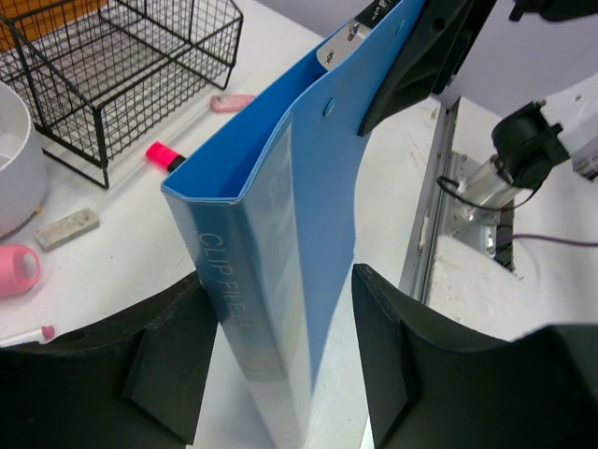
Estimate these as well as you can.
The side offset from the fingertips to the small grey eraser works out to 8.5 inches to the left.
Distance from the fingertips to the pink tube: 10.8 inches.
